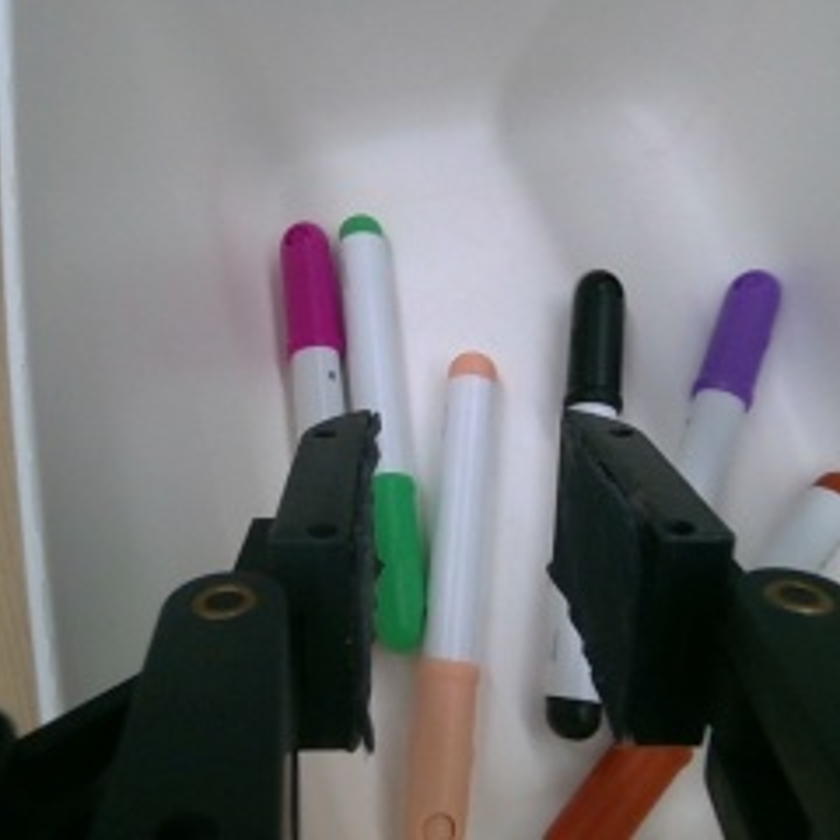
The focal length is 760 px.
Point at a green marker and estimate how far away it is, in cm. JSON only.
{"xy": [365, 274], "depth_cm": 24.3}
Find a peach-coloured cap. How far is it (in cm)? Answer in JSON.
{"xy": [439, 771], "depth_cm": 19.2}
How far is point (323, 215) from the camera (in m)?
0.256
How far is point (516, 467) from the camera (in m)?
0.229
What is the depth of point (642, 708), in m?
0.075
